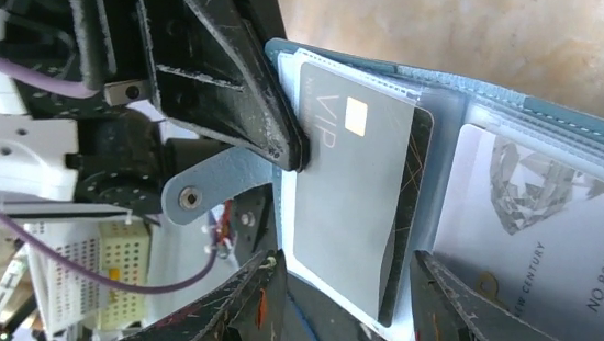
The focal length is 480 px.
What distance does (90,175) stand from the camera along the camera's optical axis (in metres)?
0.404

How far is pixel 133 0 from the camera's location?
0.705ft

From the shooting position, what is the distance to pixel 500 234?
0.390 feet

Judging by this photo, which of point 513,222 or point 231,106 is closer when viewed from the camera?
point 513,222

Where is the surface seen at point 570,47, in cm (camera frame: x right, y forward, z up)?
(10.5, 17.6, 4.8)

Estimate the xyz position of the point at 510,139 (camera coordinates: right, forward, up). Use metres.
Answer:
(0.051, 0.113, 0.008)

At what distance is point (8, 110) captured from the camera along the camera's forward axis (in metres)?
0.332

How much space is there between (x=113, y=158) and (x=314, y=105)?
29.5 centimetres

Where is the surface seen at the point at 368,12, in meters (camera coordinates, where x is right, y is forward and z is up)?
(0.042, 0.300, 0.099)

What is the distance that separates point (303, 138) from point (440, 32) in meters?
0.116

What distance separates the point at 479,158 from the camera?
0.120m

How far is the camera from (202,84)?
0.694 feet

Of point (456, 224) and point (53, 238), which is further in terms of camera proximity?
point (53, 238)

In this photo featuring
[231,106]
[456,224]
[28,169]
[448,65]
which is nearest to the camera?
[456,224]

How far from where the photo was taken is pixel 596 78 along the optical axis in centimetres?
16.6

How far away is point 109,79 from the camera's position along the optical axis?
0.216 meters

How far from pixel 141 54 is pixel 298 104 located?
9.1 centimetres

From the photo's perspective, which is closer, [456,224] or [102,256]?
[456,224]

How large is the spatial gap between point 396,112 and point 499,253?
0.160 ft

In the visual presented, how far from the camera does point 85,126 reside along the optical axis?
1.377ft

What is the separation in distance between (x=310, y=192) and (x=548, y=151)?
3.59 inches

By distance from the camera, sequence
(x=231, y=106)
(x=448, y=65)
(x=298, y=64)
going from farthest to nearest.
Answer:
(x=448, y=65)
(x=231, y=106)
(x=298, y=64)

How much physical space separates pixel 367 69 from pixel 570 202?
2.83 inches
